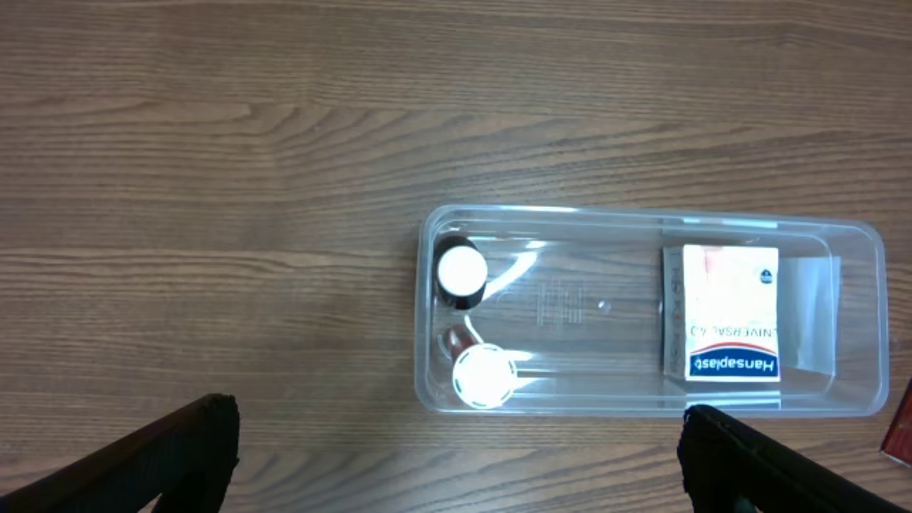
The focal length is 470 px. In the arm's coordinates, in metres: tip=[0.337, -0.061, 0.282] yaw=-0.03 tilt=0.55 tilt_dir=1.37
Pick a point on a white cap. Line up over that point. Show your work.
White cap: at (482, 368)
Spot straight below the gripper: (422, 328)
Gap right in the image ~ 0.028 m
Gap up in the image ~ -0.011 m
Image right, in the arm's axes = (cos(yaw), sin(yaw)) = (cos(-0.03), sin(-0.03)) = (1.000, -0.030)
Image up, in the arm's axes = (-sin(yaw), cos(yaw)) = (0.030, 1.000)
Move = gap right * image right + gap up * image up = 0.028 * (1.000, -0.030) + (-0.011) * (0.030, 1.000) = (0.028, -0.012) m
Goal = tip + move = (0.337, -0.061) + (0.028, -0.012) = (0.365, -0.073) m
Distance to move = sqrt(0.028**2 + (-0.012)**2) = 0.030 m
Lined up already (within 0.02 m)? 0.030 >= 0.02, so no
